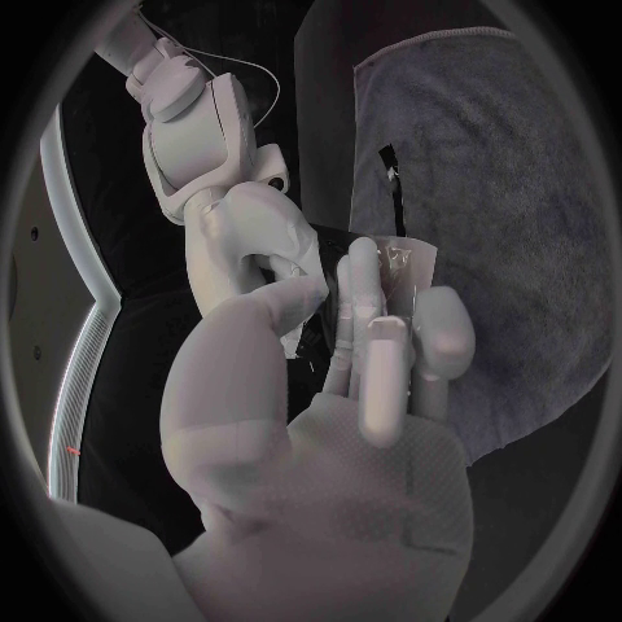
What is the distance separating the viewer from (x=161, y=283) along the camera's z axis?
103.4 cm

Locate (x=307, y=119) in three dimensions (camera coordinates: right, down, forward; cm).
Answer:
(-1.4, -41.3, 36.6)

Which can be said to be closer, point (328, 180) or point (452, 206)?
point (452, 206)

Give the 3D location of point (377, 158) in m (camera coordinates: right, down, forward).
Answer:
(0.079, -0.148, 0.174)

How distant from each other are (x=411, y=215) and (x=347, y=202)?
0.510 feet

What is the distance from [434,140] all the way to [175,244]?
1.41m

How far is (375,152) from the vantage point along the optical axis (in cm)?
17.4

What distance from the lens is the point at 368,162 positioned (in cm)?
19.2

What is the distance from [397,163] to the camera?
0.486 ft

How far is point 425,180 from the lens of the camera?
121mm

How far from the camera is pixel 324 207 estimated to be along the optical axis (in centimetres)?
40.5

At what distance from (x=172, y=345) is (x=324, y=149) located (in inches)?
40.86

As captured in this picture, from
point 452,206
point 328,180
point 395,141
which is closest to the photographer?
point 452,206

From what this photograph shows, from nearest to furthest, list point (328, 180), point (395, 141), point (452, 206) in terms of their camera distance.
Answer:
point (452, 206) < point (395, 141) < point (328, 180)

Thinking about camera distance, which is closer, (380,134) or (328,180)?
(380,134)

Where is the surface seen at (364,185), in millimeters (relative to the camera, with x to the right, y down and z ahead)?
(73, -141, 217)

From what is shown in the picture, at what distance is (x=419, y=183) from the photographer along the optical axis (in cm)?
13.0

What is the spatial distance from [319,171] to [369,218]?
24.1cm

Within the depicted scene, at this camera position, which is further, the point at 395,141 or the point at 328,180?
the point at 328,180

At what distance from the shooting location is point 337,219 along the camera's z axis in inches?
13.54

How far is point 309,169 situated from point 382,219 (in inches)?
14.70

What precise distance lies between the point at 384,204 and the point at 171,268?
142.8 centimetres

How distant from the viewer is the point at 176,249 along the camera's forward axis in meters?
0.99
